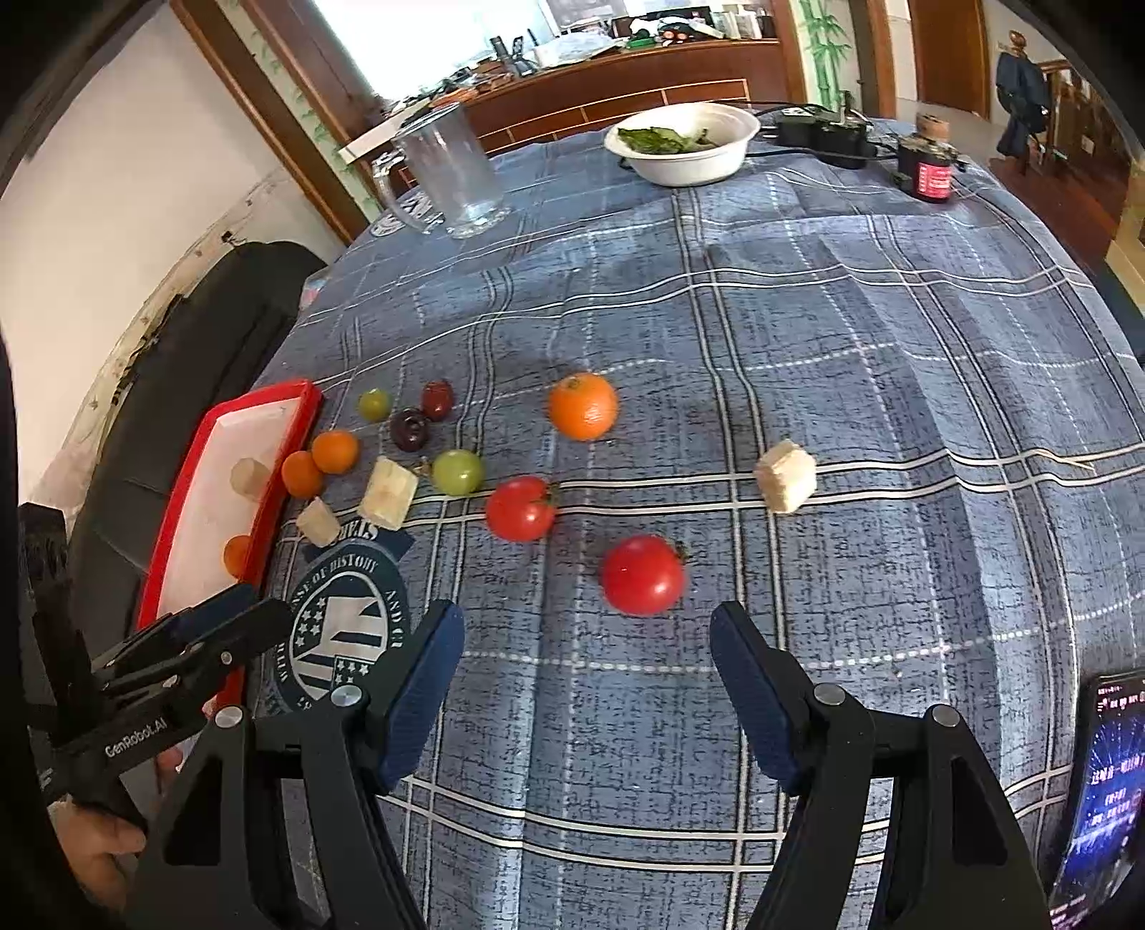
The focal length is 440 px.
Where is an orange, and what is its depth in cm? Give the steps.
Position in the image: (582, 401)
Edges: (549, 406), (617, 406)
Apparent size = 617 - 549 = 68 px
Actual size: about 3.4 cm
Depth = focal length * actual size / apparent size = 440 * 3.4 / 68 = 22.0 cm
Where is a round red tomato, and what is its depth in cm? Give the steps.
Position in the image: (642, 573)
Edges: (602, 586), (683, 566)
Apparent size = sqrt((683 - 602)^2 + (586 - 566)^2) = 83 px
Actual size: about 3.2 cm
Depth = focal length * actual size / apparent size = 440 * 3.2 / 83 = 17.0 cm
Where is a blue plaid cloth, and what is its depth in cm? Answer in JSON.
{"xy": [717, 272], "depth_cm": 25.9}
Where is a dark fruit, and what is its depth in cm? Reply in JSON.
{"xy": [407, 428], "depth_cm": 25.6}
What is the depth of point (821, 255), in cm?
24.6
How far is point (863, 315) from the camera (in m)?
0.20
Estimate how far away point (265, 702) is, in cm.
20.9
